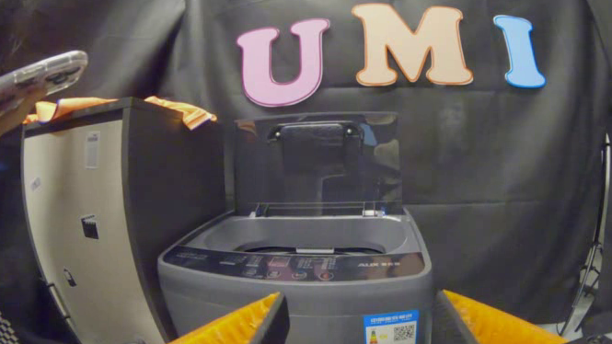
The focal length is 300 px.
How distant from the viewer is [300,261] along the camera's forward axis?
369mm

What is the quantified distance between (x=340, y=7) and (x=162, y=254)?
0.840 m

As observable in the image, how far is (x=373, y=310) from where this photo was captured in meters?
0.290

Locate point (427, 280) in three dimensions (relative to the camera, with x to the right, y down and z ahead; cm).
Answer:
(13.4, 14.5, 30.4)

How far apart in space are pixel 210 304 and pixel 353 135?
0.423 metres

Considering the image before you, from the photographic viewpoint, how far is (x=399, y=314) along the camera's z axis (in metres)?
0.289

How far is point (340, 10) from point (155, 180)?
0.730 m

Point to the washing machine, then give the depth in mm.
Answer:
[313, 309], 298 mm

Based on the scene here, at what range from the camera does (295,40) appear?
2.669 ft

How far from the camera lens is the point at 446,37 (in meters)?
0.695

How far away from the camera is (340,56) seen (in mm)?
773

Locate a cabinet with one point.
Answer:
(115, 226)

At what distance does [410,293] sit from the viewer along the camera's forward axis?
293 millimetres

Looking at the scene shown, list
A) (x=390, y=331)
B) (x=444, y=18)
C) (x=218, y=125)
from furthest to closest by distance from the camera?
(x=444, y=18)
(x=218, y=125)
(x=390, y=331)

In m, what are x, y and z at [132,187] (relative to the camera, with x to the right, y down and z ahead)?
(-0.237, 0.022, 0.360)

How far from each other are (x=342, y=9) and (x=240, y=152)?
0.565 m

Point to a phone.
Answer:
(28, 79)

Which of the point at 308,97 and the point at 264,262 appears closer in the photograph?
the point at 264,262

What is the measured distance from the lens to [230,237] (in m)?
0.517

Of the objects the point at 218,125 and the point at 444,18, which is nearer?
the point at 218,125
